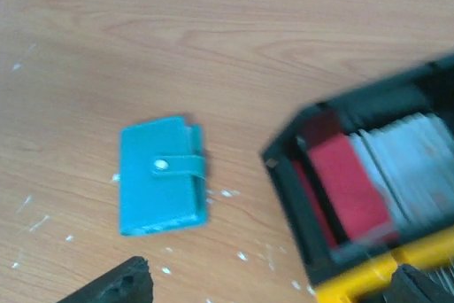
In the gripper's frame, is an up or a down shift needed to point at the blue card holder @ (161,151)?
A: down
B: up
A: down
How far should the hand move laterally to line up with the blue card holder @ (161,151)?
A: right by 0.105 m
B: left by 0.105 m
B: left by 0.105 m
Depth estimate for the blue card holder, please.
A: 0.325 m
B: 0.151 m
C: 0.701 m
A: 0.325 m
